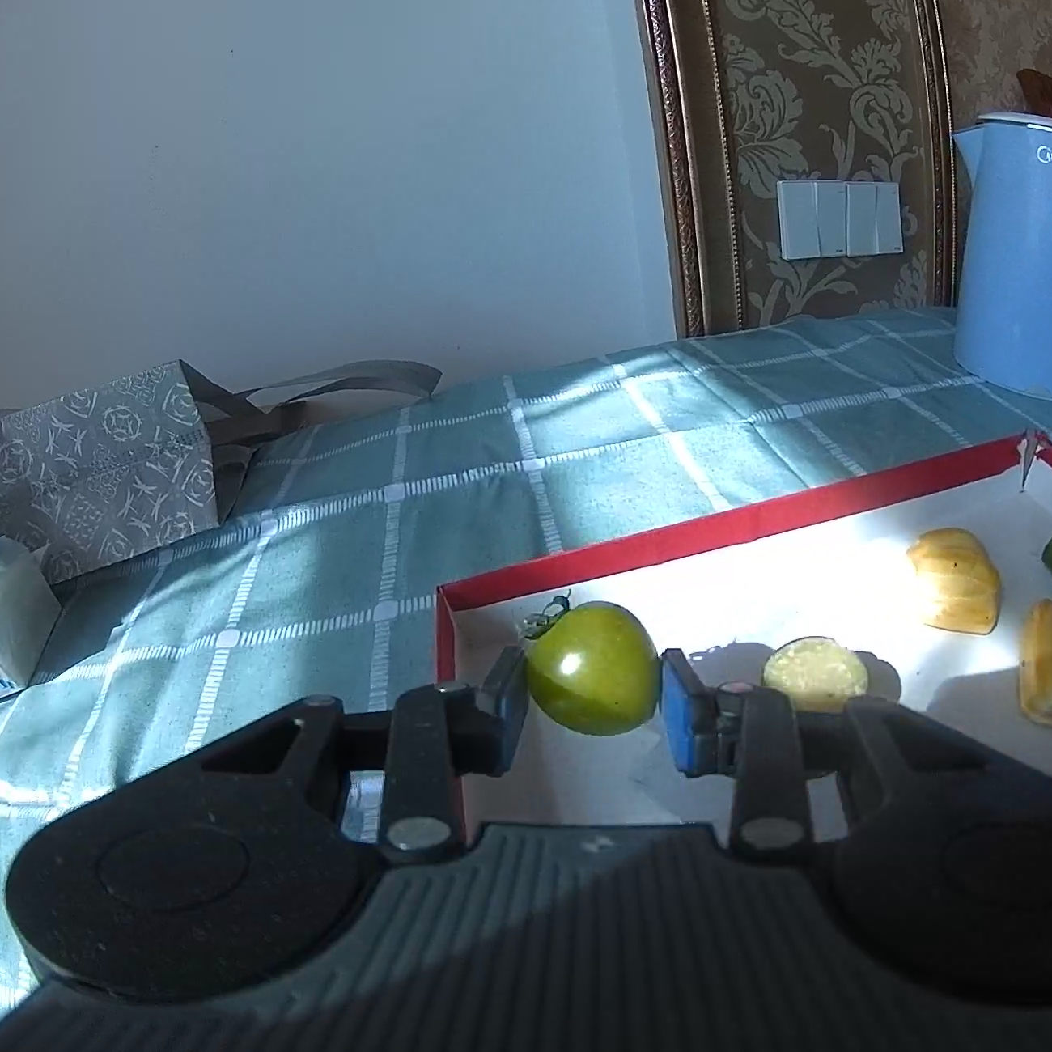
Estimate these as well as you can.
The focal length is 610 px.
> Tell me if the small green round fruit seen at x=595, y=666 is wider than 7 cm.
No
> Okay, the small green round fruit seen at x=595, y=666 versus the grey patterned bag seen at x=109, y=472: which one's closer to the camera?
The small green round fruit
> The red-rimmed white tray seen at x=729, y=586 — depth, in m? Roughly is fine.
0.25 m
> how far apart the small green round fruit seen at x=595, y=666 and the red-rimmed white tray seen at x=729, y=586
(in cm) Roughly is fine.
13 cm
